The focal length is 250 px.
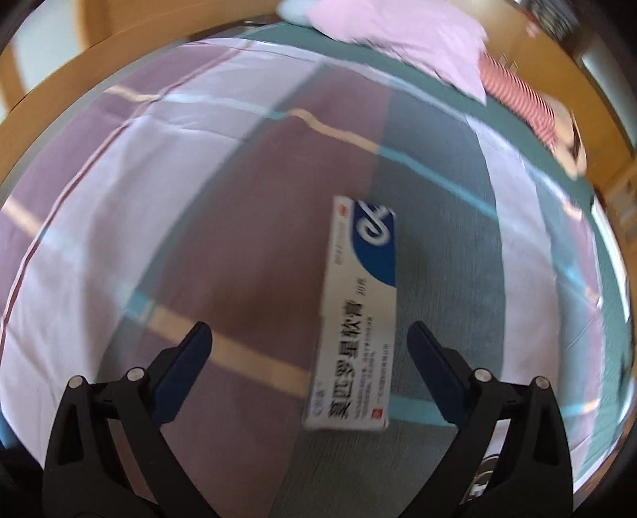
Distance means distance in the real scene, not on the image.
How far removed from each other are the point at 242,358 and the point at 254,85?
0.28 meters

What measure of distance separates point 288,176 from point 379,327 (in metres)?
0.12

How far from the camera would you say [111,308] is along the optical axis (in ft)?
0.35

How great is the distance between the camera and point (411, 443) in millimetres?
104

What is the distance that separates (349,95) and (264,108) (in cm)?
11.3

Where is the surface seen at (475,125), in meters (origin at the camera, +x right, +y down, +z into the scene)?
(0.288, -0.227, 0.307)

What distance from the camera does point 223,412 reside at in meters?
0.10

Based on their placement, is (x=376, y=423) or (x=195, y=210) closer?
(x=376, y=423)

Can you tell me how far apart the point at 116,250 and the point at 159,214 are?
0.126 feet

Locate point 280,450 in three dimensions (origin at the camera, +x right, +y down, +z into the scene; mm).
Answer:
(-15, 99, 96)

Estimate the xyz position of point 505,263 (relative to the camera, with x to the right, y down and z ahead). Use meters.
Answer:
(0.184, 0.007, 0.176)

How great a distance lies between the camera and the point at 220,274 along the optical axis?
13.1 centimetres

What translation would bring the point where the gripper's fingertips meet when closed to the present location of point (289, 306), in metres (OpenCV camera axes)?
(-0.011, -0.008, 0.000)

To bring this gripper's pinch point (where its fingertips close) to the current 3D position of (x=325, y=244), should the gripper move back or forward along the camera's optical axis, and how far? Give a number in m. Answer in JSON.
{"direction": "forward", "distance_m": 0.021}

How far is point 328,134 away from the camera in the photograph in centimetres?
20.1

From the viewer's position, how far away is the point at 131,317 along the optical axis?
0.360 feet

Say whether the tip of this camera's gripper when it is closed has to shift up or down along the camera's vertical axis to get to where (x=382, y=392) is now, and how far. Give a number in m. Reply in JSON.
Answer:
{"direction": "down", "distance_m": 0.041}

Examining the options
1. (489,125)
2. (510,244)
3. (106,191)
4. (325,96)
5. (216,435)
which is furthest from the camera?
(489,125)

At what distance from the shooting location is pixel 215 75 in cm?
23.3

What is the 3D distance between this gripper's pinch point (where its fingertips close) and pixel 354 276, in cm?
3.8

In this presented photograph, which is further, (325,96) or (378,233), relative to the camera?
(325,96)

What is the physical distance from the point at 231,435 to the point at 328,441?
0.05 m

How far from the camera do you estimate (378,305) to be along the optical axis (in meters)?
0.14

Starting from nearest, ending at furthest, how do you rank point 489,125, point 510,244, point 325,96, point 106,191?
point 106,191 < point 510,244 < point 325,96 < point 489,125

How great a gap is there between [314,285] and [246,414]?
0.267 ft

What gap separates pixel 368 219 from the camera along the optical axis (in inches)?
6.47

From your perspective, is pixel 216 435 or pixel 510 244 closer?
pixel 216 435
